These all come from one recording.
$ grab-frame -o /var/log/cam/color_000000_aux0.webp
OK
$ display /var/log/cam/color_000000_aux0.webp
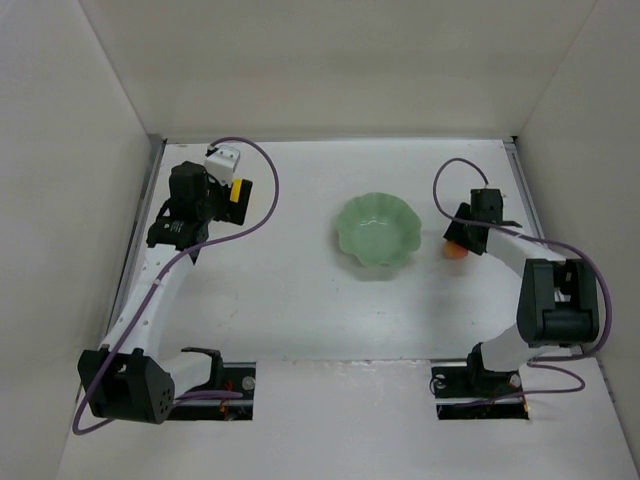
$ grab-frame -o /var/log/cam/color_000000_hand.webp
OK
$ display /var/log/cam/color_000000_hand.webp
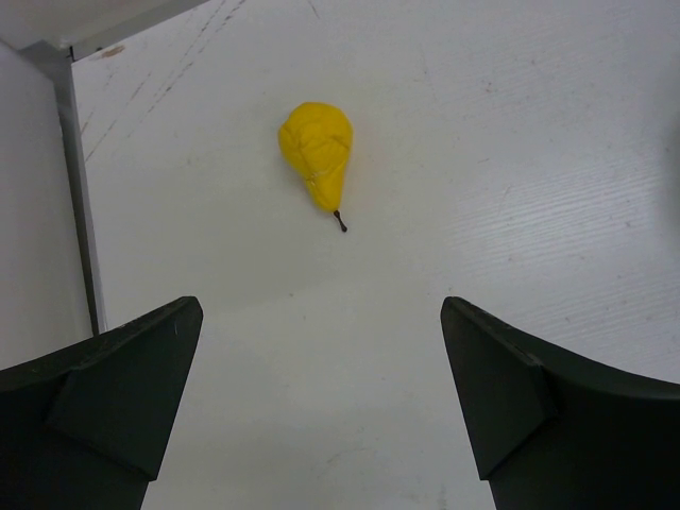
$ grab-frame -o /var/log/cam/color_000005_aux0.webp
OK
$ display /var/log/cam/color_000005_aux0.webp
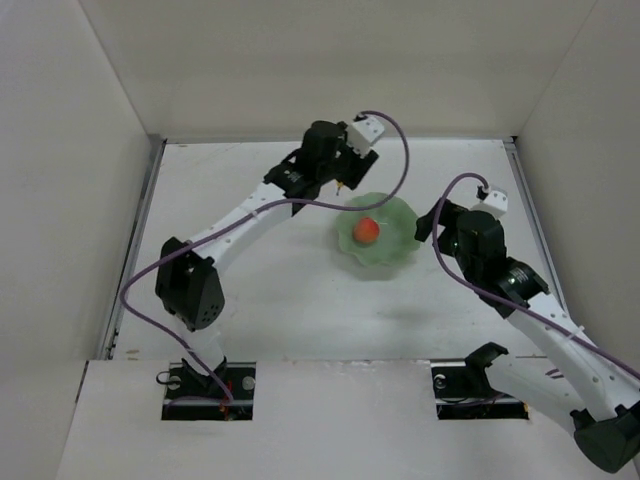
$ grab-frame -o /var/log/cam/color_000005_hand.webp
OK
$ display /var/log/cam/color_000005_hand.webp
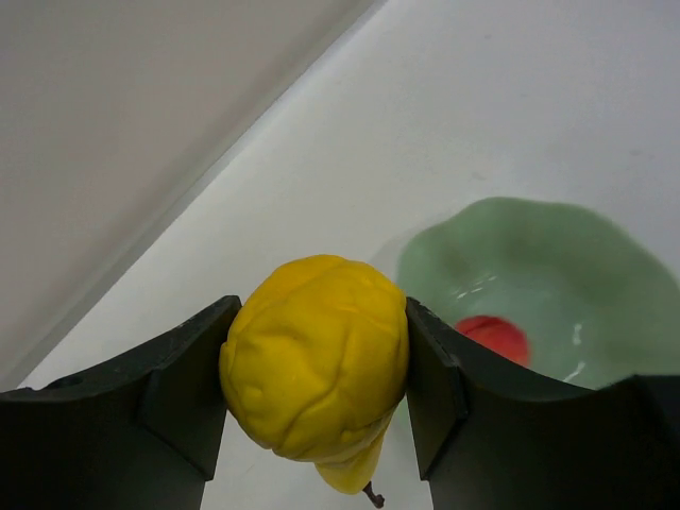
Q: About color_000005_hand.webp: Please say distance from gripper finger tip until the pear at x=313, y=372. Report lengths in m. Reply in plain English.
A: The pear at x=313, y=372 sits 0.047 m from the gripper's fingertips.
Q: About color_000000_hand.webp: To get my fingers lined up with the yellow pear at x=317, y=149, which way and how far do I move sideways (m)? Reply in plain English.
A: I need to move sideways to line up with the yellow pear at x=317, y=149, and the move is 0.008 m left.
